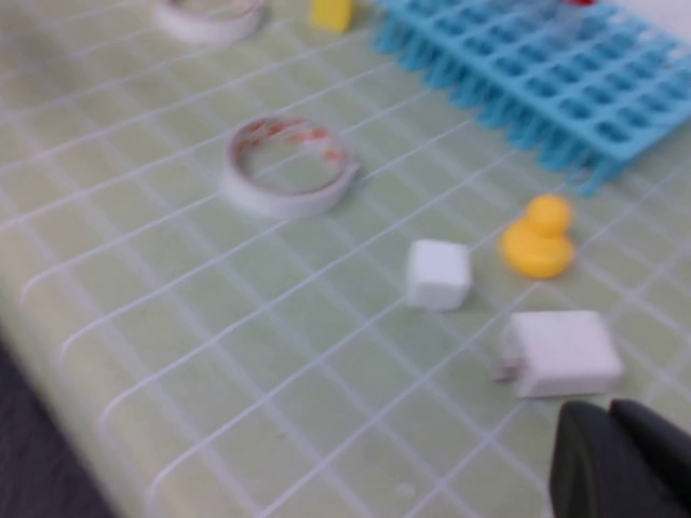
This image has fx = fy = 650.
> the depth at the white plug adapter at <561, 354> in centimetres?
Close to 37.8 cm.
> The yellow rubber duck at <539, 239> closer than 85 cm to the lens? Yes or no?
yes
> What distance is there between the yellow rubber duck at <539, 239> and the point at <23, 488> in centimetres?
About 103.2 cm apart.
